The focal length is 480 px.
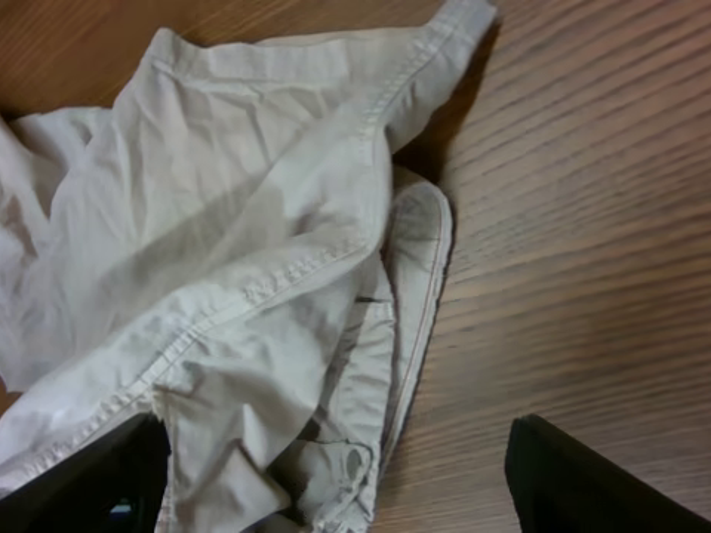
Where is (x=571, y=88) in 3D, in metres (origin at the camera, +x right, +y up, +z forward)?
(0.119, 0.099, 0.269)

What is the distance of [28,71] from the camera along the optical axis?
0.429 meters

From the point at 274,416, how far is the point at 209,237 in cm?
12.6

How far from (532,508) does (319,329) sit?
0.204m

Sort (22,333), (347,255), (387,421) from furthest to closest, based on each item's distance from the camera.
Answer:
(22,333)
(387,421)
(347,255)

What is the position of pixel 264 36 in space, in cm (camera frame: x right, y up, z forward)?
(-6.5, 16.4, 33.8)

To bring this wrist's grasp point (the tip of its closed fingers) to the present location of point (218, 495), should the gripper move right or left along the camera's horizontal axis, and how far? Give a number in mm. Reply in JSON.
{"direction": "left", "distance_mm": 67}

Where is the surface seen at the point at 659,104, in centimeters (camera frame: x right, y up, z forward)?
(15.8, 8.5, 25.4)

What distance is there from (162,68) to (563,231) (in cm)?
28.9

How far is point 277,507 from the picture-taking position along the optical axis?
0.262 m

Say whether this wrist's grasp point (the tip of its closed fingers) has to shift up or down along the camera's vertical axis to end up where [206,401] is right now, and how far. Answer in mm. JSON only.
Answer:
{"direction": "down", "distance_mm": 38}

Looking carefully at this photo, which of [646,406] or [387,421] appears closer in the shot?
[646,406]

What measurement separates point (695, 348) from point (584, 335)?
52mm

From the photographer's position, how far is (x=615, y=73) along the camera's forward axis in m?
0.261

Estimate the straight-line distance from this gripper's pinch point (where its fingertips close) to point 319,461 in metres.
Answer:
0.241

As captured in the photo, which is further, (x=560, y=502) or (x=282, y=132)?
(x=282, y=132)

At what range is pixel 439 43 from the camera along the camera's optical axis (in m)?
0.254

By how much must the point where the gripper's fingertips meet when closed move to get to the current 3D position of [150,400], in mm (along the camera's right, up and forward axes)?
(-102, -35, 149)

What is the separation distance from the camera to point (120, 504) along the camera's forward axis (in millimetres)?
76

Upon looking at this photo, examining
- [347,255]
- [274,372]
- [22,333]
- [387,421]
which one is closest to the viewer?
[347,255]

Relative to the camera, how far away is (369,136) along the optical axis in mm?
247

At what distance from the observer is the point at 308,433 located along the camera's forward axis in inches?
12.57

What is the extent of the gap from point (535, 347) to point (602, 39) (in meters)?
0.173

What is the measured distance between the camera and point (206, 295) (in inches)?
9.66

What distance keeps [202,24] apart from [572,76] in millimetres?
263

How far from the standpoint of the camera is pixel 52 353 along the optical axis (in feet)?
1.319
